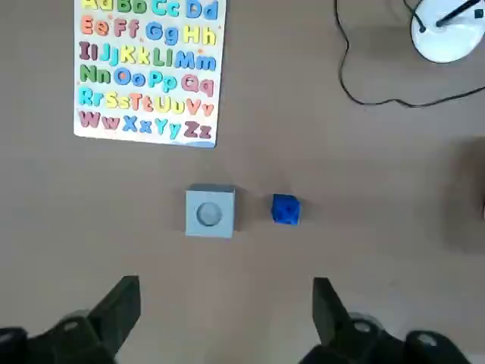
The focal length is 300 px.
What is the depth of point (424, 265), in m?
0.661
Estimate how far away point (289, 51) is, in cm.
58.9
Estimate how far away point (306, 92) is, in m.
0.602
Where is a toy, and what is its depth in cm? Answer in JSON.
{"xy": [285, 209], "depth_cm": 56.3}
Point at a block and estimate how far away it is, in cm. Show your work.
Pixel: (210, 215)
Opposite edges: (186, 209), (234, 211)
Span in the image = √((234 − 186)² + (211 − 209)²) = 48 px
True span ≈ 9.3 cm
Distance from the camera = focal length × true span / span in the image = 300 × 9.3 / 48 = 58.1 cm
